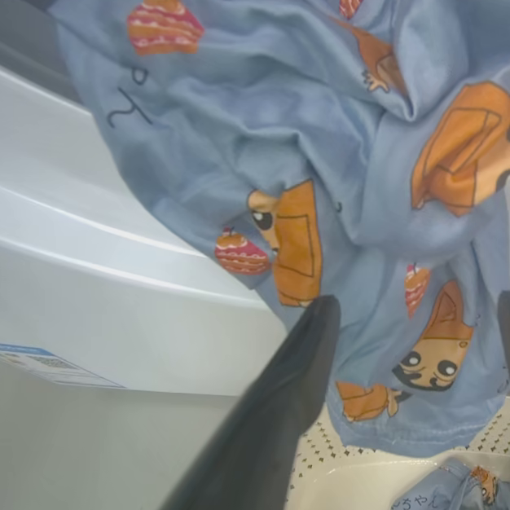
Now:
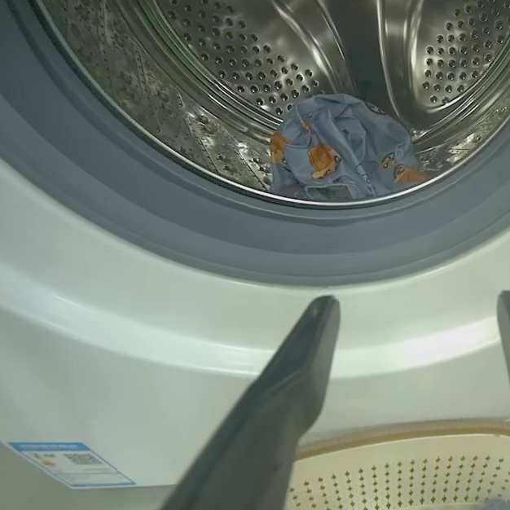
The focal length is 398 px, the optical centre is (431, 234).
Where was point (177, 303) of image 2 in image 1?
[110, 189]
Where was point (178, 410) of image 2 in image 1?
[148, 331]
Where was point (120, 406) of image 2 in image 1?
[69, 320]
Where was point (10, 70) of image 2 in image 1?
out of view
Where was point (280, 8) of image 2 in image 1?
out of view
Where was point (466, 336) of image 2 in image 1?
out of view
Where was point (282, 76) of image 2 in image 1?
out of view
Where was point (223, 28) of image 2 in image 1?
out of view
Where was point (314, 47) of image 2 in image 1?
out of view
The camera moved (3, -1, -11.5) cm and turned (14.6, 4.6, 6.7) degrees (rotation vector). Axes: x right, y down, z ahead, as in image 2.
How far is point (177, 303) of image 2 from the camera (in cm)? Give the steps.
Same point in image 1: (110, 189)
Lens distortion: too large to triangulate
Depth ≈ 24.8 cm
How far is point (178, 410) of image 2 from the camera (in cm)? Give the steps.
Same point in image 1: (148, 331)
Lens distortion: too large to triangulate
Depth ≈ 29.3 cm
